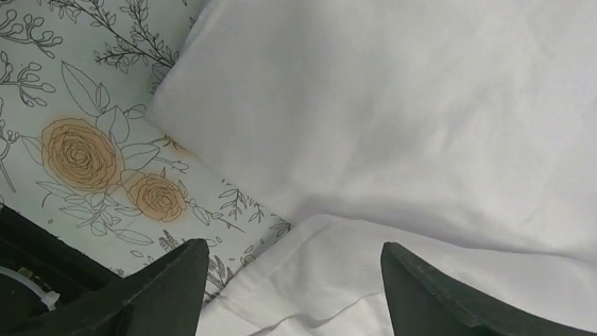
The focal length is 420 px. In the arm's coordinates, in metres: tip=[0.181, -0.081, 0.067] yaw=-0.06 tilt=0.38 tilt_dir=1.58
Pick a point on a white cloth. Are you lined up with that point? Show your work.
White cloth: pixel (445, 91)
Where the gripper would land: (297, 184)
Error right in the image ≈ 0.060 m
Error up in the image ≈ 0.045 m
Image right, in the arm's axes = (cos(yaw), sin(yaw)) = (cos(-0.06), sin(-0.06)) = (0.998, -0.060)
Image up, in the arm's axes = (-sin(yaw), cos(yaw)) = (0.060, 0.998)
Move = error right × image right + error up × image up = 0.060 × (0.998, -0.060) + 0.045 × (0.060, 0.998) = (0.063, 0.041) m
New position = tip + move = (0.181, -0.081) + (0.063, 0.041) = (0.244, -0.040) m
Distance to move = √(0.063² + 0.041²) = 0.075 m
Lined up (within 0.02 m)? 0.075 ≥ 0.02, so no
